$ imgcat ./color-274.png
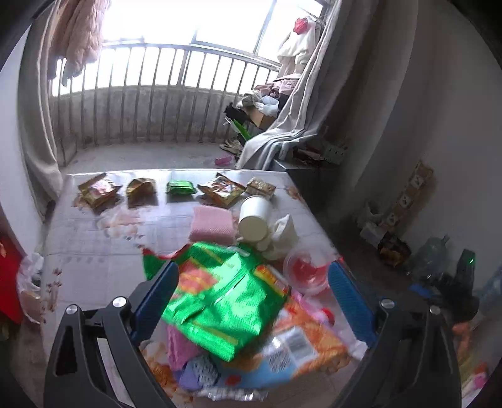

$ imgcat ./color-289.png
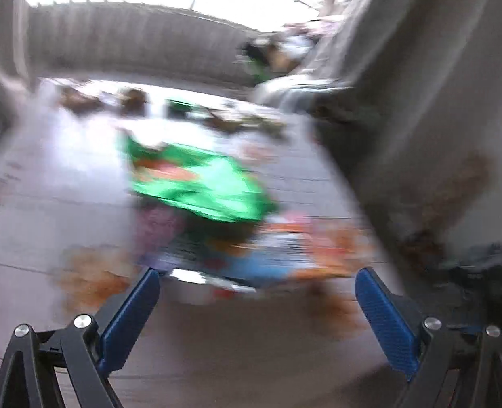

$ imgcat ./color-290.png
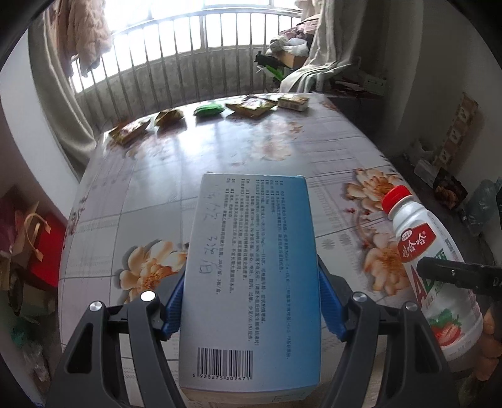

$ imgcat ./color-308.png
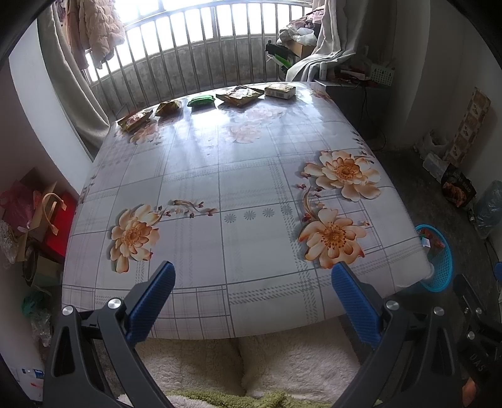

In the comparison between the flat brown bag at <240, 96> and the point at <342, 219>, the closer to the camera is the point at <342, 219>.
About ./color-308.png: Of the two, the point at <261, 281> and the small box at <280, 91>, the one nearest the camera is the point at <261, 281>.
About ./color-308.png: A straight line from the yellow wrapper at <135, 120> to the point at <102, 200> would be 0.281 metres long.
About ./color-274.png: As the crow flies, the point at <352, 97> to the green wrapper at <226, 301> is 1.500 metres.
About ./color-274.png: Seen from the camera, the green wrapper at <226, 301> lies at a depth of 0.210 metres.
